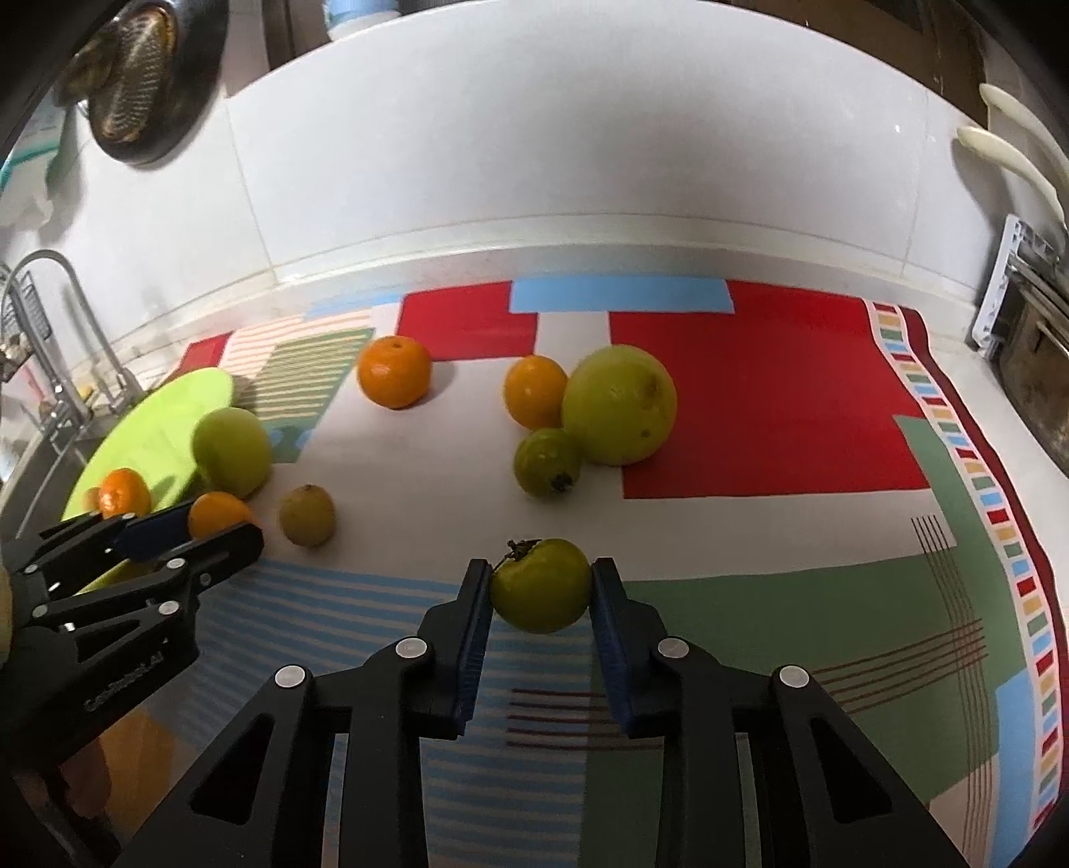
Someone meant to say 'the right one' of the green apple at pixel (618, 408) and the small tan fruit at pixel (306, 511), as the camera sees them, but said 'the left one' by mistake. Which did they intend, the green apple or the small tan fruit at pixel (306, 511)? -> The green apple.
Suppose this picture is shown in a mirrored, selfie-style preview. Does the green apple appear on the right or left side of the small tan fruit at pixel (306, 511)? -> Left.
